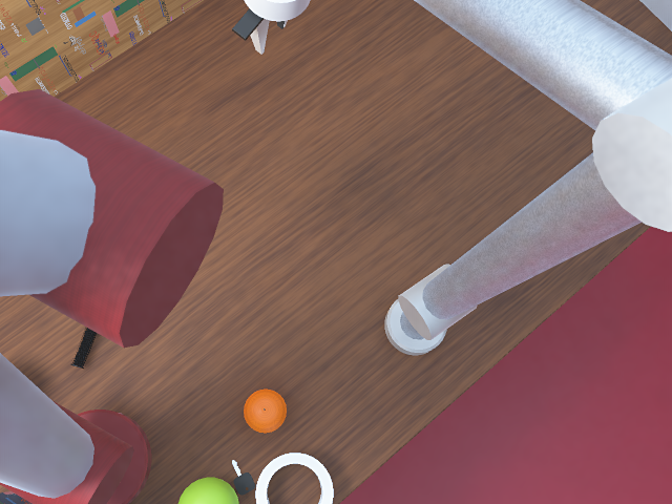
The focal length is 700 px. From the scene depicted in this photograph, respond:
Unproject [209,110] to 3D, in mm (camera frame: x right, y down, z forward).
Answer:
(-207, -231, 1140)

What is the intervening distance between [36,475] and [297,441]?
44.2 centimetres

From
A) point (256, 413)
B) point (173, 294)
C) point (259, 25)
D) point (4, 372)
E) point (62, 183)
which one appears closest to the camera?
point (62, 183)

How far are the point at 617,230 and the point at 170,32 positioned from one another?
36.80 inches

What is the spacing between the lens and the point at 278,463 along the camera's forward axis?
0.950 metres

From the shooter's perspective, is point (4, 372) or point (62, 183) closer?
point (62, 183)

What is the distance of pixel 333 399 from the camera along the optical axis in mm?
1026

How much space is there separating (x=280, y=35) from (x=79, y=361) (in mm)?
622

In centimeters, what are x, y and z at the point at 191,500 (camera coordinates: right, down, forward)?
(-18.8, 32.4, 91.0)

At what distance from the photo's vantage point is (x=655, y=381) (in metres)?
1.744

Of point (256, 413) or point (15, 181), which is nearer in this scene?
point (15, 181)

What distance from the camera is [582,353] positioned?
1.751 meters

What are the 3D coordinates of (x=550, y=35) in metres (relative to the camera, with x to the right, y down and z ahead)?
(0.118, -0.119, 0.384)

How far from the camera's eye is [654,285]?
1814 millimetres

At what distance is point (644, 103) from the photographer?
0.339 m

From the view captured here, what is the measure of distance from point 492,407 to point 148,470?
0.977m

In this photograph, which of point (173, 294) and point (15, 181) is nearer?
point (15, 181)

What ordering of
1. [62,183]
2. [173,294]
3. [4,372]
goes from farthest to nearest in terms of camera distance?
1. [4,372]
2. [173,294]
3. [62,183]

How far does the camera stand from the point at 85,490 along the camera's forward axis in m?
0.767

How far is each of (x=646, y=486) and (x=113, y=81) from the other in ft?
4.878

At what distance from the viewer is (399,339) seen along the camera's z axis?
1021 millimetres

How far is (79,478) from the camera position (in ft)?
2.454

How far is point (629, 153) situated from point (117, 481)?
0.727m
